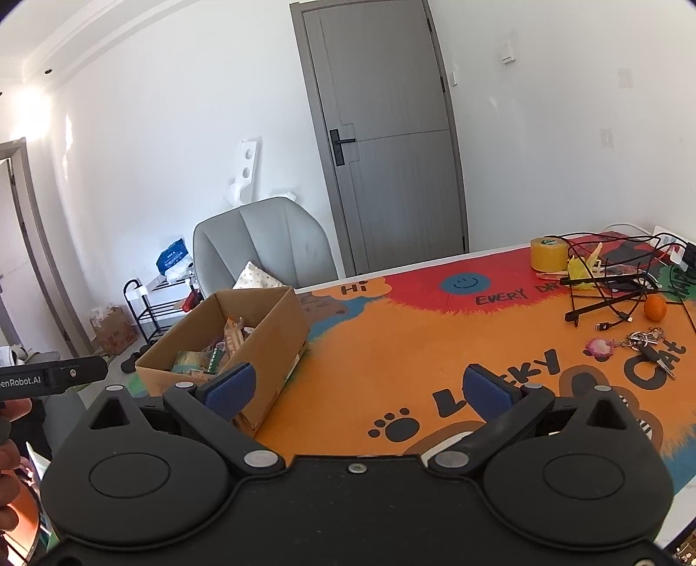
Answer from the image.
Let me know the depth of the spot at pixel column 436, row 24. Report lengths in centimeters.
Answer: 147 cm
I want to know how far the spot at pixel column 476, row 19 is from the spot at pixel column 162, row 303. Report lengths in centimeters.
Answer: 266 cm
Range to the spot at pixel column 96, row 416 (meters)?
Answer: 0.06 m
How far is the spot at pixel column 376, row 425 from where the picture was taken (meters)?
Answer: 0.32 m
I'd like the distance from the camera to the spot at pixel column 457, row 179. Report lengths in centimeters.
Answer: 195 cm
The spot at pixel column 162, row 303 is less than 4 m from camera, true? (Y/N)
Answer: Y
